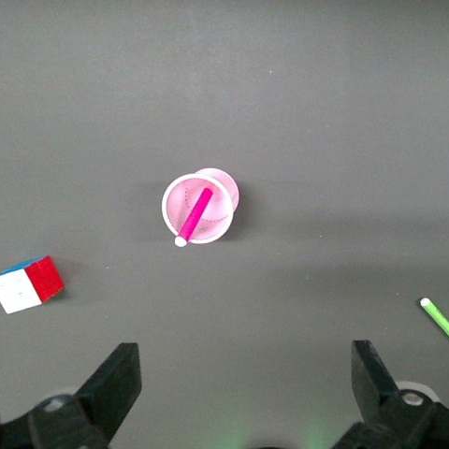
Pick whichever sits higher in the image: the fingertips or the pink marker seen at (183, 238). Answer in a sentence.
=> The pink marker seen at (183, 238) is higher in the image.
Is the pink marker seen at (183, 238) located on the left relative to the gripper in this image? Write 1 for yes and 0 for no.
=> 1
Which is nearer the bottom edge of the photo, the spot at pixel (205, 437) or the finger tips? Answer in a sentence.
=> The spot at pixel (205, 437) is nearer the bottom of the photo than the finger tips.
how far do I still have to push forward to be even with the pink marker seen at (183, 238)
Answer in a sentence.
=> The gripper's remaining advance to be level with the pink marker seen at (183, 238) is 29.1 centimeters.
